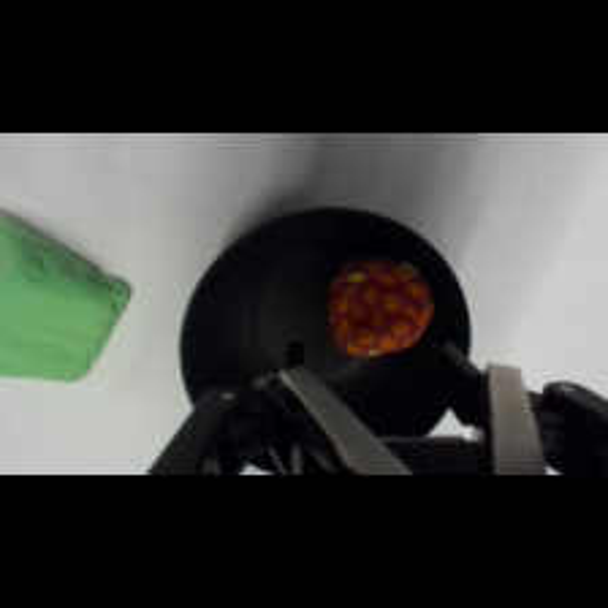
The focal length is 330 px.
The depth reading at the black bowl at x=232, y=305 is 0.221 m.
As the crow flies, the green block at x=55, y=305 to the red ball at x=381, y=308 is 0.196 m.
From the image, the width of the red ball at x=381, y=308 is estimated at 0.062 m.
